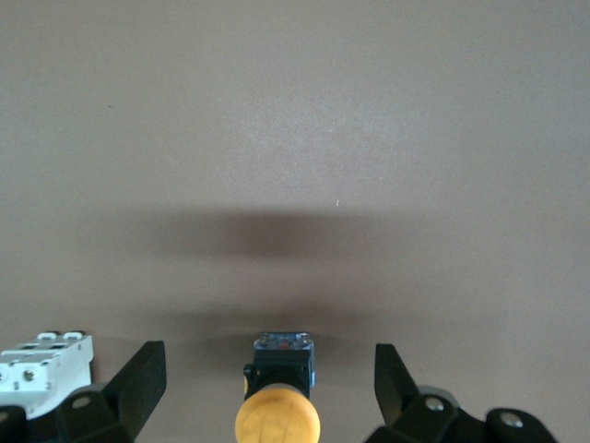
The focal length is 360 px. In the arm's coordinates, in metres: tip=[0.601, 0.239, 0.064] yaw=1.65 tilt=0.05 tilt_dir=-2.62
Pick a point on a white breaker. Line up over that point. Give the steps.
White breaker: pixel (46, 368)
Spot straight below the gripper: (282, 306)
Error right in the image ≈ -0.129 m
Error up in the image ≈ -0.021 m
Image right, in the arm's axes = (cos(yaw), sin(yaw)) = (cos(1.65), sin(1.65)) = (-0.079, 0.997)
Image up, in the arm's axes = (-sin(yaw), cos(yaw)) = (-0.997, -0.079)
Move = error right · image right + error up · image up = -0.129 · (-0.079, 0.997) + (-0.021) · (-0.997, -0.079) = (0.031, -0.127) m
Goal = tip + move = (0.601, 0.239) + (0.031, -0.127) = (0.632, 0.112) m
Distance to move = √(0.031² + (-0.127)²) = 0.131 m
Lined up before the move (within 0.02 m)? 0.131 ≥ 0.02, so no
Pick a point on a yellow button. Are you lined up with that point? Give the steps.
Yellow button: pixel (275, 415)
Spot straight below the gripper: (282, 306)
Error right in the image ≈ 0.001 m
Error up in the image ≈ -0.026 m
Image right, in the arm's axes = (cos(yaw), sin(yaw)) = (cos(1.65), sin(1.65)) = (-0.079, 0.997)
Image up, in the arm's axes = (-sin(yaw), cos(yaw)) = (-0.997, -0.079)
Move = error right · image right + error up · image up = 0.001 · (-0.079, 0.997) + (-0.026) · (-0.997, -0.079) = (0.026, 0.003) m
Goal = tip + move = (0.601, 0.239) + (0.026, 0.003) = (0.627, 0.242) m
Distance to move = √(0.026² + 0.003²) = 0.026 m
Lined up (within 0.02 m)? 0.026 ≥ 0.02, so no
